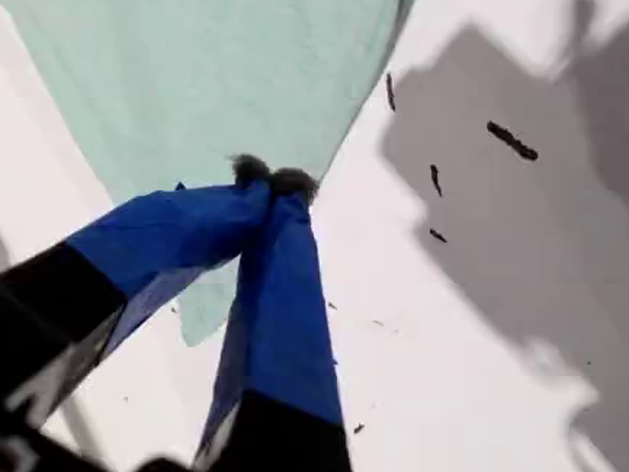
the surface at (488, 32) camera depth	188 millimetres
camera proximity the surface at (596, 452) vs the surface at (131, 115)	the surface at (596, 452)
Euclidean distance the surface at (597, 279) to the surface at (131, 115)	204 millimetres
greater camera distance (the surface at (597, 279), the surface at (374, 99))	the surface at (374, 99)
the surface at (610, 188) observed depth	176 millimetres
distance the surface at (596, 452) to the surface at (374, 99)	116 millimetres
